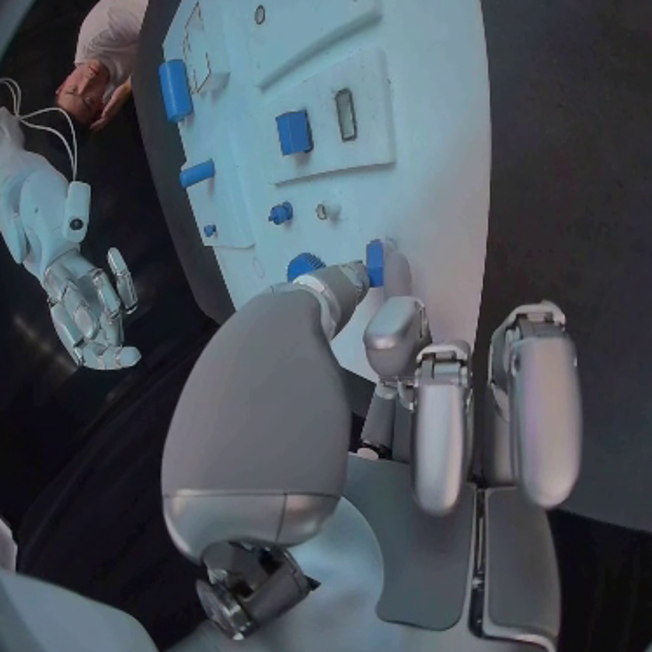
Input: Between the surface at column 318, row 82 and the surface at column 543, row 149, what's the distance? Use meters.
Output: Roughly 0.132 meters.
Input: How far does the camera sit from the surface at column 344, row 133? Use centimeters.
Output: 12.7 centimeters.
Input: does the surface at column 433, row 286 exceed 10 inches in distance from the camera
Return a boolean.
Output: False
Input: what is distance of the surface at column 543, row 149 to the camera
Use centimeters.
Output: Roughly 6.9 centimeters.
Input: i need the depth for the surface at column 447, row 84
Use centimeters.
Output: It's roughly 8.4 centimeters from the lens.
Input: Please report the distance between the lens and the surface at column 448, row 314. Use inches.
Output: The depth is 5.7 inches.
